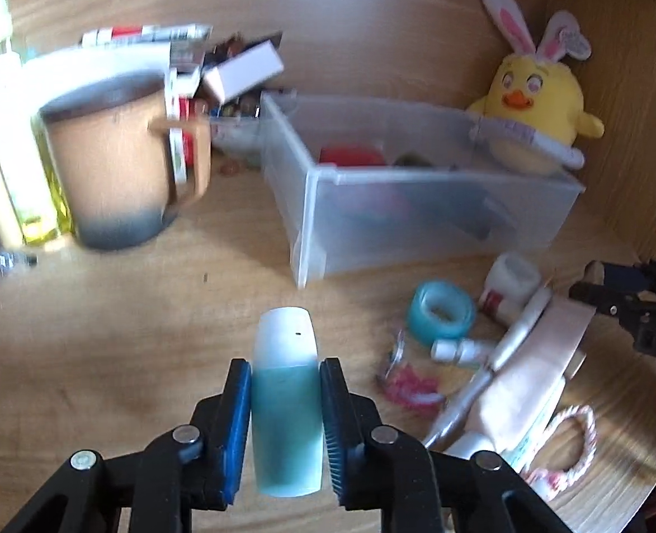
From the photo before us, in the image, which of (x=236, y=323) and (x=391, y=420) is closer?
(x=391, y=420)

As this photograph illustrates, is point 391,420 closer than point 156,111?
Yes

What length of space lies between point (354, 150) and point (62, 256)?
0.855 feet

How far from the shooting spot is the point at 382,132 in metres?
0.326

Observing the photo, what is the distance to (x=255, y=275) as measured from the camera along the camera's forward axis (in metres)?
0.215

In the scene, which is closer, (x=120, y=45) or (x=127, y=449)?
(x=127, y=449)

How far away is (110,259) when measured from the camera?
209 millimetres

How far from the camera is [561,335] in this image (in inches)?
6.30

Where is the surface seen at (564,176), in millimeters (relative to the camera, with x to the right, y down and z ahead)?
(221, -85, 256)

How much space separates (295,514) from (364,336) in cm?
10.3

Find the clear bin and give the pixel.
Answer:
(421, 213)

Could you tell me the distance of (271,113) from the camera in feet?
0.762

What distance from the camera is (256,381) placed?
0.343ft

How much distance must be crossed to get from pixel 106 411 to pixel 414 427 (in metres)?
0.151

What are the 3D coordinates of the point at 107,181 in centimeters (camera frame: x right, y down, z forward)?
(-13.3, -5.4, 17.4)

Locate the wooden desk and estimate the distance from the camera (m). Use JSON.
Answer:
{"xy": [108, 347], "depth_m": 0.158}

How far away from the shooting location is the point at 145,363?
0.156 metres

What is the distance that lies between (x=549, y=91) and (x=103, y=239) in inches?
19.63

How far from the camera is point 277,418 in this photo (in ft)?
0.316
